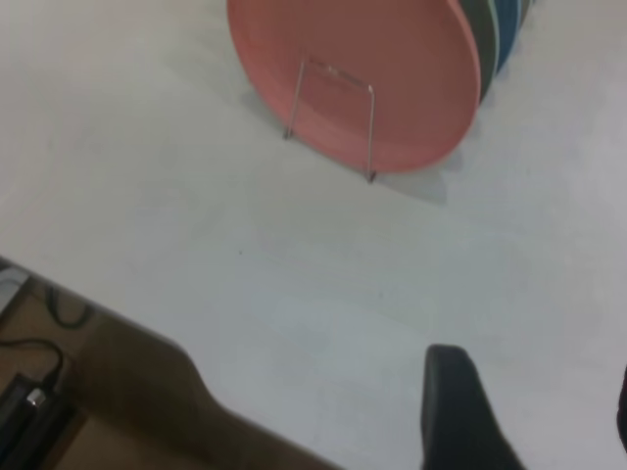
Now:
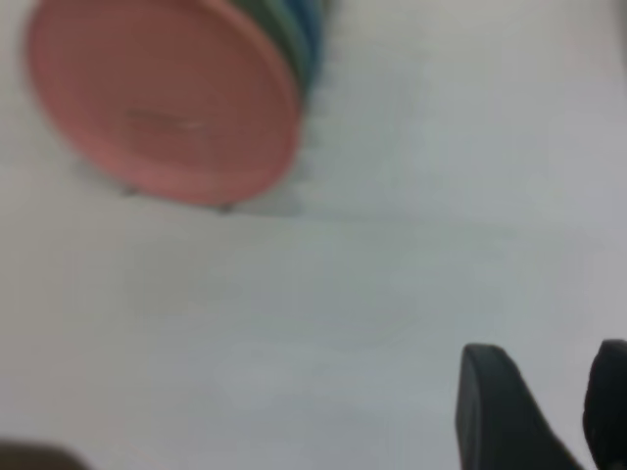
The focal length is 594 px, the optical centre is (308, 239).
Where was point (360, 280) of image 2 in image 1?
[483, 286]
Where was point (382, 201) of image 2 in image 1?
[530, 214]
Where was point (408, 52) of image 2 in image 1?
[602, 68]
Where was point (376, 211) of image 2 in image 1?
[521, 223]
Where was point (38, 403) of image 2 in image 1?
[161, 304]
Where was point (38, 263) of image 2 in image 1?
[191, 179]
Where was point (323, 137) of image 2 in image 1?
[488, 133]
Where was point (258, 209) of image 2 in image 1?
[402, 186]
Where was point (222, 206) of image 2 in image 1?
[369, 174]
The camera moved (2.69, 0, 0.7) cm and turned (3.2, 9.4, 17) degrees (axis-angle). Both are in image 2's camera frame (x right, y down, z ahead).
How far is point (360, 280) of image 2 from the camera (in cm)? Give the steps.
In image 1: (483, 286)
Lens distortion: small
Without the rotation = (483, 286) rotated by (-3.2, -9.4, -17) degrees = (393, 279)
Shift in x = 393 - 360 = 33 px
Pixels from centre = 393 - 308 = 85 px
Depth = (focal length * move right - pixels from centre * move ahead) / shift = (594 * 2.69 - 85 * 0.7) / 33 = (1597.86 - 59.5) / 33 = 1538.36 / 33 = 46.6 cm
